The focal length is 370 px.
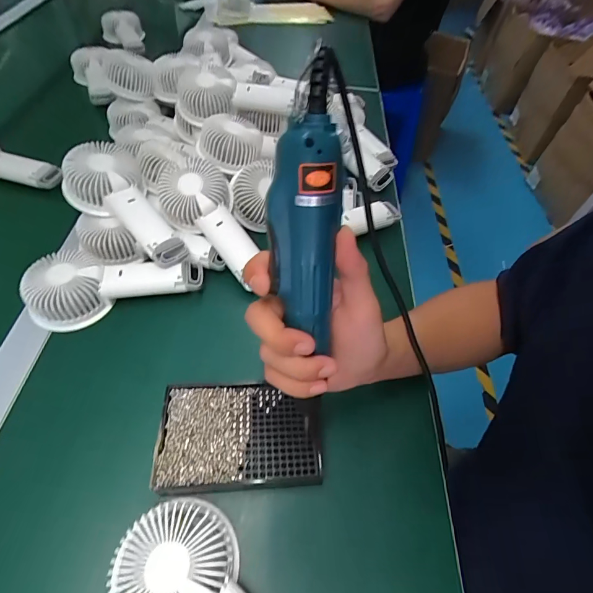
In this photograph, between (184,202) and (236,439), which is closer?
(236,439)

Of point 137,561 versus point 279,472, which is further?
point 279,472

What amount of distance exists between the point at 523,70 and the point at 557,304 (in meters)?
2.476

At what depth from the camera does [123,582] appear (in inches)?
9.53

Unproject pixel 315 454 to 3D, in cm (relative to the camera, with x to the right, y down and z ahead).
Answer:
(1.7, 13.8, 32.2)

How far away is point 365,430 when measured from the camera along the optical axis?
33.5 cm

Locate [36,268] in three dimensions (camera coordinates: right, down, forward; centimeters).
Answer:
(-26.9, -2.8, 38.1)

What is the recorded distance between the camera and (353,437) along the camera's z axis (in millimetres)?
334

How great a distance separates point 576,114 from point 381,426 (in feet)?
5.784

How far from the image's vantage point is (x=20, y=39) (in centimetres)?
95.0

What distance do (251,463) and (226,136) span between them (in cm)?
37.8

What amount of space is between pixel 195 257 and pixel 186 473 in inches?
9.14

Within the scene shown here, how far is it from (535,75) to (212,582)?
7.763 feet

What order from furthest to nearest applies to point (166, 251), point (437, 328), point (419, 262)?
1. point (419, 262)
2. point (166, 251)
3. point (437, 328)

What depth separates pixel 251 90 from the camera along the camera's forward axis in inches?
19.81

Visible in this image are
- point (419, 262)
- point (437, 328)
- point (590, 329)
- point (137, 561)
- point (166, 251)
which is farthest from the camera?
point (419, 262)

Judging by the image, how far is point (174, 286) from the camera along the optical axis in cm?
40.6

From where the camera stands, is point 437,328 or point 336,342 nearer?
point 336,342

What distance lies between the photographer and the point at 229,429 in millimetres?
327

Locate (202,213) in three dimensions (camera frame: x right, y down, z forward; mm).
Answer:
(-109, -96, 426)

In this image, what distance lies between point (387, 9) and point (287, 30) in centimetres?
28.3

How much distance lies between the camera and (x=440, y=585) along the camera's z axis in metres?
0.279

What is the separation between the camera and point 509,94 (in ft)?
6.970
